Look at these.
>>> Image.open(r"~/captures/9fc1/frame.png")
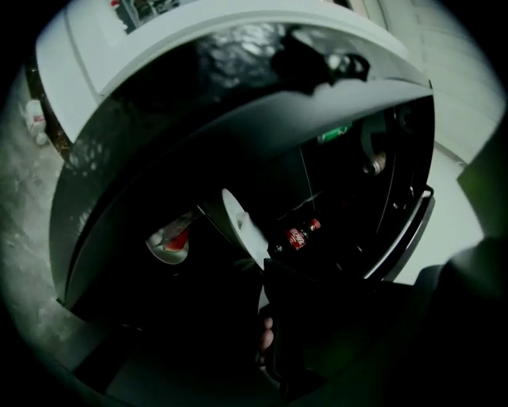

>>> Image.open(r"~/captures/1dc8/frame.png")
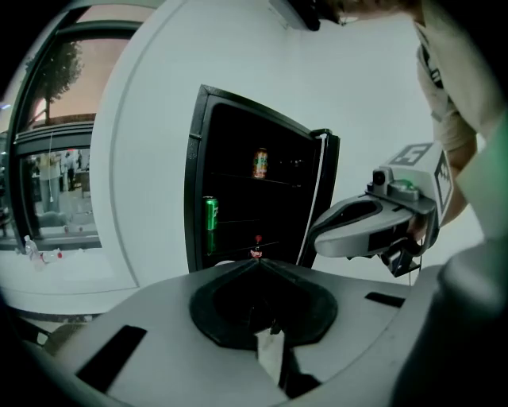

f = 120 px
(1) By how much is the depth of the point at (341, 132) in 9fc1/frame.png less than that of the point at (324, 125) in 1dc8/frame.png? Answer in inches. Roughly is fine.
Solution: 17 inches
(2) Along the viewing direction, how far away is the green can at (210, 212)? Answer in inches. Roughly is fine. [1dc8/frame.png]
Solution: Roughly 15 inches
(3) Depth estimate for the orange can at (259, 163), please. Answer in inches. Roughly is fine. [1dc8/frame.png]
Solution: Roughly 17 inches
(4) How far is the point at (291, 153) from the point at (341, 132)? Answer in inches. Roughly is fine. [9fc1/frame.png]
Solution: Roughly 5 inches
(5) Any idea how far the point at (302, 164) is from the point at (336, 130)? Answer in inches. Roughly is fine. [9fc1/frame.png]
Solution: Roughly 5 inches
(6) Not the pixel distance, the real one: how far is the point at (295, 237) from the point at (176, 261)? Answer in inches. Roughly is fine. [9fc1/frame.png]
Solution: Roughly 11 inches
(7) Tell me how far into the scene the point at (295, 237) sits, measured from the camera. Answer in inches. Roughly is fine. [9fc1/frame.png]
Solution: Roughly 10 inches
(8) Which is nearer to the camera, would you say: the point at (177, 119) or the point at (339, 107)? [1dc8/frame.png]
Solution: The point at (177, 119)
